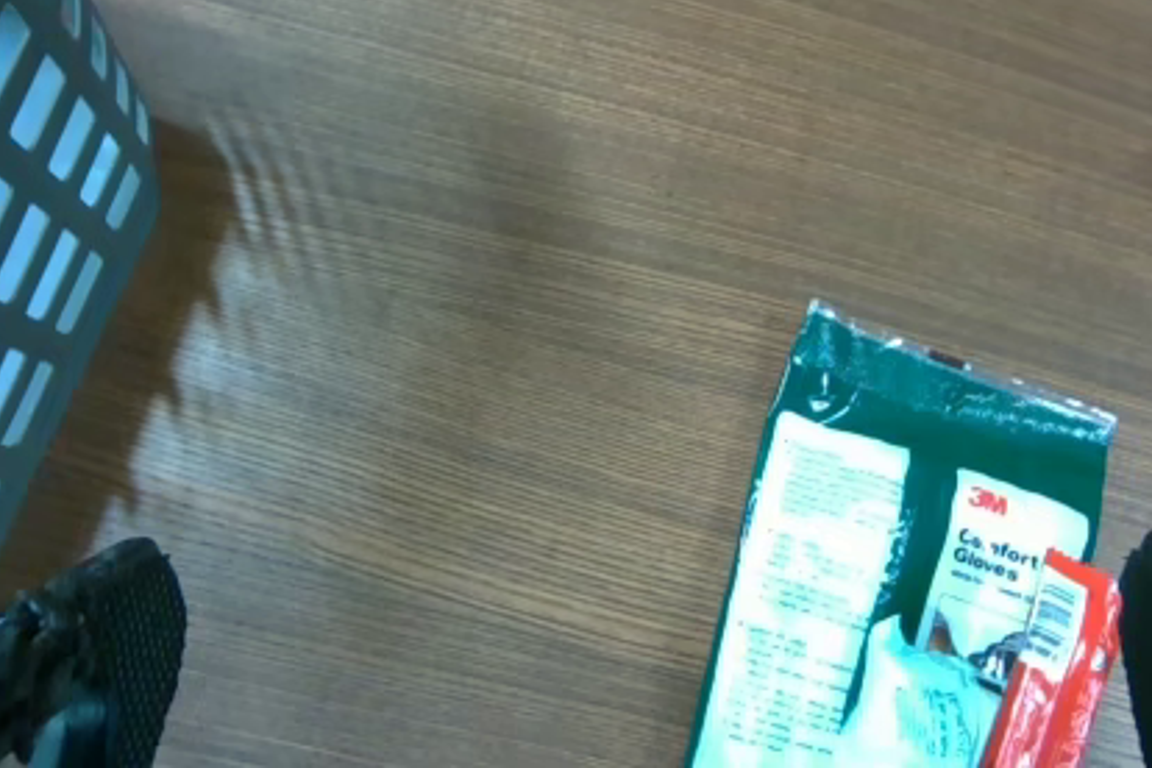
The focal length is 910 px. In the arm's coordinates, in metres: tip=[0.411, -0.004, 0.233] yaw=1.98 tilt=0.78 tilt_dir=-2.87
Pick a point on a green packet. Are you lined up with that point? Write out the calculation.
Green packet: at (933, 466)
Where the gripper would land if it went straight down: (557, 571)
Gap right in the image ≈ 0.141 m
Gap up in the image ≈ 0.038 m
Image right, in the arm's axes = (cos(yaw), sin(yaw)) = (cos(1.98), sin(1.98)) = (-0.398, 0.917)
Image up, in the arm's axes = (-sin(yaw), cos(yaw)) = (-0.917, -0.398)
Move = gap right · image right + gap up · image up = 0.141 · (-0.398, 0.917) + 0.038 · (-0.917, -0.398) = (-0.091, 0.114) m
Target = tip + move = (0.411, -0.004) + (-0.091, 0.114) = (0.320, 0.110) m
Length of the move = √((-0.091)² + 0.114²) = 0.146 m
Lined up (within 0.02 m)? 0.146 ≥ 0.02, so no
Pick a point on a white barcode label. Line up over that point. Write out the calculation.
White barcode label: at (1056, 619)
Where the gripper would land if it went straight down: (557, 571)
Gap right in the image ≈ 0.185 m
Gap up in the image ≈ -0.017 m
Image right, in the arm's axes = (cos(yaw), sin(yaw)) = (cos(1.98), sin(1.98)) = (-0.398, 0.917)
Image up, in the arm's axes = (-sin(yaw), cos(yaw)) = (-0.917, -0.398)
Move = gap right · image right + gap up · image up = 0.185 · (-0.398, 0.917) + (-0.017) · (-0.917, -0.398) = (-0.058, 0.176) m
Target = tip + move = (0.411, -0.004) + (-0.058, 0.176) = (0.353, 0.172) m
Length of the move = √((-0.058)² + 0.176²) = 0.185 m
Lined up already (within 0.02 m)? 0.185 ≥ 0.02, so no
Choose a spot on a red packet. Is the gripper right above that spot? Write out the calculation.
Red packet: at (1056, 680)
Where the gripper would land if it went straight down: (557, 571)
Gap right in the image ≈ 0.182 m
Gap up in the image ≈ -0.038 m
Image right, in the arm's axes = (cos(yaw), sin(yaw)) = (cos(1.98), sin(1.98)) = (-0.398, 0.917)
Image up, in the arm's axes = (-sin(yaw), cos(yaw)) = (-0.917, -0.398)
Move = gap right · image right + gap up · image up = 0.182 · (-0.398, 0.917) + (-0.038) · (-0.917, -0.398) = (-0.038, 0.182) m
Target = tip + move = (0.411, -0.004) + (-0.038, 0.182) = (0.373, 0.178) m
Length of the move = √((-0.038)² + 0.182²) = 0.186 m
Lined up (within 0.02 m)? 0.186 ≥ 0.02, so no
